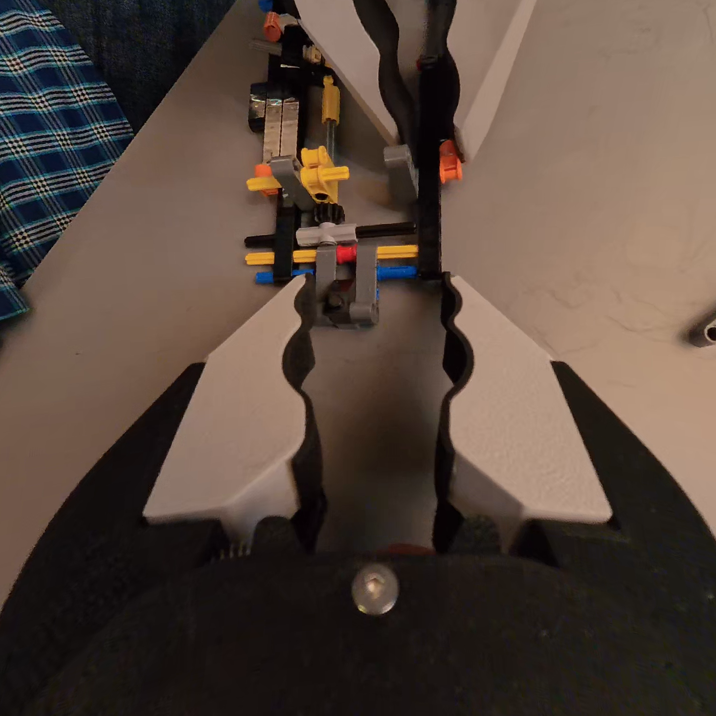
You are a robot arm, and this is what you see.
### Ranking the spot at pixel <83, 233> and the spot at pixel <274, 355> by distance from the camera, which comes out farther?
the spot at pixel <83, 233>

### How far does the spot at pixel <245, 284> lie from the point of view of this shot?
164 mm

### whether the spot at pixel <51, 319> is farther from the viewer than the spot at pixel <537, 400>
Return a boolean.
true

